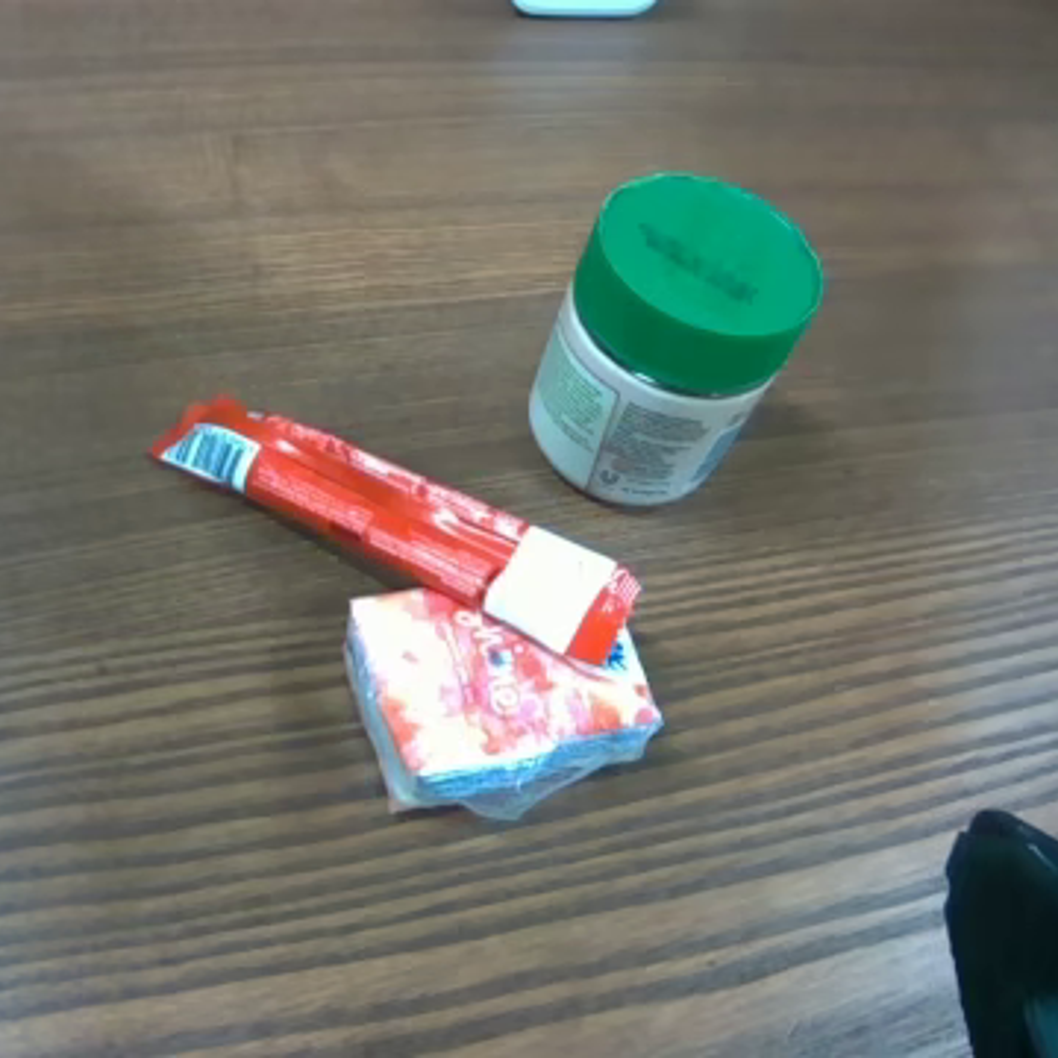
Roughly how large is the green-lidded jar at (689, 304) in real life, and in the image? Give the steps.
Actual size ~ 9.9 cm
Opposite edges: (609, 499), (737, 189)
Apparent size = sqrt((737 - 609)**2 + (499 - 189)**2) = 335 px
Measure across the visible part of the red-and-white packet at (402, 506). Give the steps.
Actual size ~ 2.5 cm
Opposite edges: (377, 558), (417, 476)
Apparent size = sqrt((417 - 377)**2 + (558 - 476)**2) = 91 px
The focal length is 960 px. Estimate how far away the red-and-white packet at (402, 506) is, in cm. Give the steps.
Depth = focal length * actual size / apparent size = 960 * 2.5 / 91 = 26.4 cm
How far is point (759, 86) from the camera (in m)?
0.47
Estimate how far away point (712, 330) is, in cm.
24.7
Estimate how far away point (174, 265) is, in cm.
34.0
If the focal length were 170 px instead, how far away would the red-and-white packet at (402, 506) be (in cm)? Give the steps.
Depth = focal length * actual size / apparent size = 170 * 2.5 / 91 = 4.7 cm
